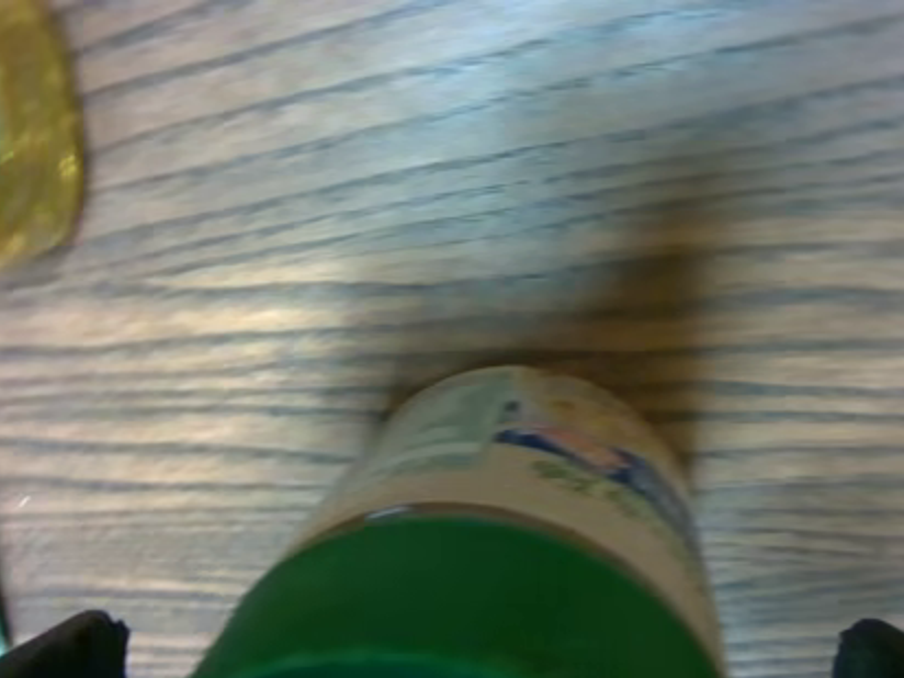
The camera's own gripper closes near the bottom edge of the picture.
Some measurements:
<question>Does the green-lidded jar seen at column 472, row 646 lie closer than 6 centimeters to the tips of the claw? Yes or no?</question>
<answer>yes</answer>
